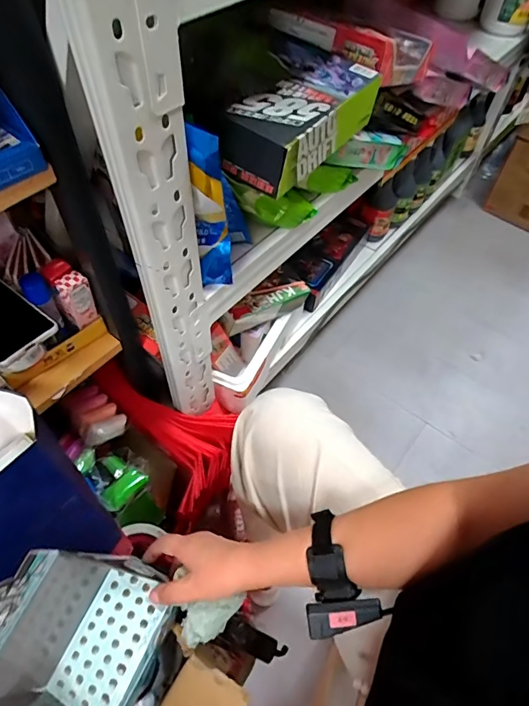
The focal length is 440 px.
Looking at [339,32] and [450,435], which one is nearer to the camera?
[339,32]

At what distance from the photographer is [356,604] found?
0.409m

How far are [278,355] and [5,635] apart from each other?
70.8cm

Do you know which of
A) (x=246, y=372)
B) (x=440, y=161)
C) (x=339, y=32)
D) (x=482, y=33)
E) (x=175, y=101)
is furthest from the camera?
(x=440, y=161)

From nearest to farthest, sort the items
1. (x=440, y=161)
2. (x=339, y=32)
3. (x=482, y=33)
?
(x=339, y=32), (x=482, y=33), (x=440, y=161)

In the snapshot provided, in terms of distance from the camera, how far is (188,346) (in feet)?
2.034

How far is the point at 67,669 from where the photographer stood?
1.499 ft

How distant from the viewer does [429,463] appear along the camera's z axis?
1070 millimetres

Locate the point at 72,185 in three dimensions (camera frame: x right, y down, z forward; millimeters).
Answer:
(-191, -166, 434)

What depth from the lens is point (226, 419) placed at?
74.8 cm

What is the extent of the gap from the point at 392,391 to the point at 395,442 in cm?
14.0

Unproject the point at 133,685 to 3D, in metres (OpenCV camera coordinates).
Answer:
(-0.133, 0.336, 0.442)

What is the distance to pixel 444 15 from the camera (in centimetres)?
107.3

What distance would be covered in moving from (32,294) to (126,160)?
0.230m

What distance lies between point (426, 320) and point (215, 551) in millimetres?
1058

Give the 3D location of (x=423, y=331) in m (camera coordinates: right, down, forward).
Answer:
(0.468, -0.064, 1.284)

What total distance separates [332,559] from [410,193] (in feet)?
3.377

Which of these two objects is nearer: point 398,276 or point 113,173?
point 113,173

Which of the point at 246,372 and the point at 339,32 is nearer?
the point at 339,32

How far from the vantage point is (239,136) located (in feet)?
1.594

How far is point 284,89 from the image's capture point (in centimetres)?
54.1

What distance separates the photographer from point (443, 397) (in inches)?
45.44

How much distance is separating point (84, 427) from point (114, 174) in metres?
0.461
